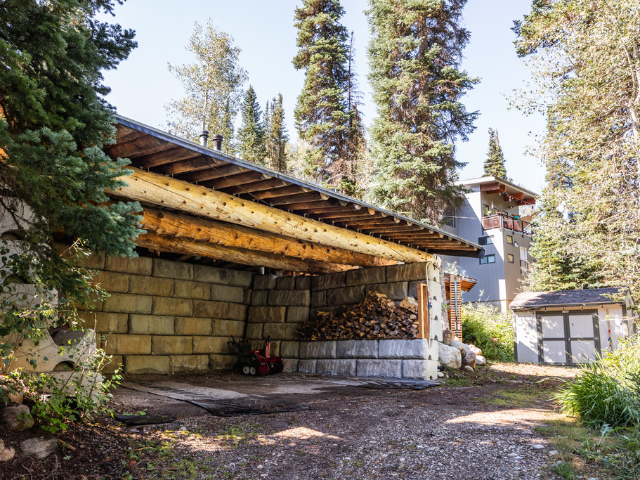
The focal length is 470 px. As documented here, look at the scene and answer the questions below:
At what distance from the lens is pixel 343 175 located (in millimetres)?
19218

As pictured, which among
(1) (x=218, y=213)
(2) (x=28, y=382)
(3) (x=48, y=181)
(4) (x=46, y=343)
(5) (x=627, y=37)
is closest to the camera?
(3) (x=48, y=181)

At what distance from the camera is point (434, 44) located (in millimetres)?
16429

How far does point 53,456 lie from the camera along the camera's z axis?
10.5 ft

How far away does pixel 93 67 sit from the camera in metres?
3.41

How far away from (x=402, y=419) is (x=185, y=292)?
6498mm

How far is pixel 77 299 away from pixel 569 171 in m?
12.4

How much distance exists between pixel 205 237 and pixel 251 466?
163 inches

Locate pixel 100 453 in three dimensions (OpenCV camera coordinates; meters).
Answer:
(-1.64, 1.60, 3.46)

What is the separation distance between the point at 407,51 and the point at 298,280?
1002 cm

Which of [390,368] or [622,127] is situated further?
[622,127]

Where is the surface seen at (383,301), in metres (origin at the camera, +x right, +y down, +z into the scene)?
(1.27, 1.23, 9.40)

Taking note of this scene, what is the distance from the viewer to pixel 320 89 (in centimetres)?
2056

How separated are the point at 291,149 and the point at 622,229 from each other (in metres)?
20.8

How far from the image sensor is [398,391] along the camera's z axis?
759cm

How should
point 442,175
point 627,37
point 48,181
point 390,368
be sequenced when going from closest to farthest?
point 48,181 → point 390,368 → point 627,37 → point 442,175

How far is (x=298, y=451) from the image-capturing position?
3.87 metres

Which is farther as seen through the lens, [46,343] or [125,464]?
[46,343]

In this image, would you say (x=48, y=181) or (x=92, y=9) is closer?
(x=48, y=181)

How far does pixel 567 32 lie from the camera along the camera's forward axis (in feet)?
40.4

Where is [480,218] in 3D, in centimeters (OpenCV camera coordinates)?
(844, -115, 2464)

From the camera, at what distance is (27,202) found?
3.15 m

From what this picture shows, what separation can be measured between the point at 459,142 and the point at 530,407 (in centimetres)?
1200
